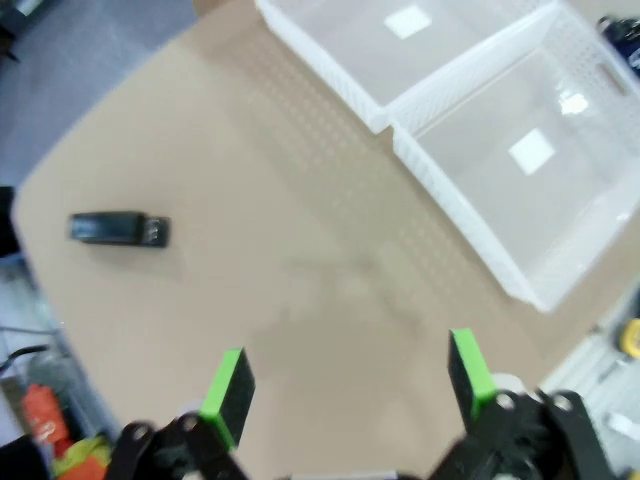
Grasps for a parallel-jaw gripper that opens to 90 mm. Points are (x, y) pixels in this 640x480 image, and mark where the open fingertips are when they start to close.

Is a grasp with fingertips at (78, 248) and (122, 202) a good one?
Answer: Yes

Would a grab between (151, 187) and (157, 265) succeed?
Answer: No

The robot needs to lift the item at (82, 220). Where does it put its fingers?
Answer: [[112, 253], [116, 205]]

